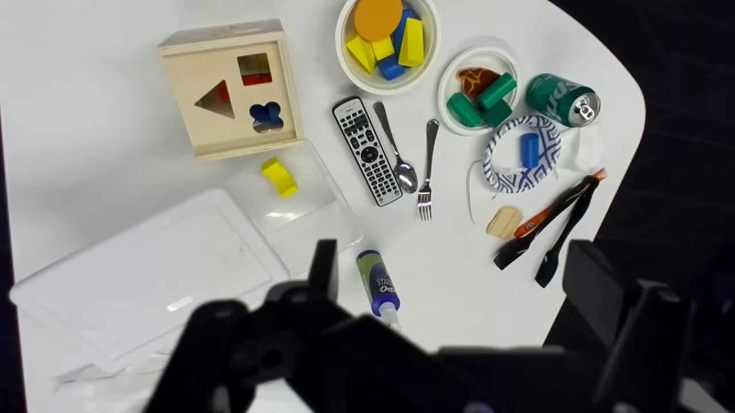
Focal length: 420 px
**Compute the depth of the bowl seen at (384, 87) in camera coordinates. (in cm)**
62.5 centimetres

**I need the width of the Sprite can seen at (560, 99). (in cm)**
6.5 centimetres

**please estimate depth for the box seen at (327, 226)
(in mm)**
781 millimetres

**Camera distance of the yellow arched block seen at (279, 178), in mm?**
682 millimetres

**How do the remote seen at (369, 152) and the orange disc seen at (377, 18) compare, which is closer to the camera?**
the orange disc

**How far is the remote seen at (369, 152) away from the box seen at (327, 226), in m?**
0.167 metres

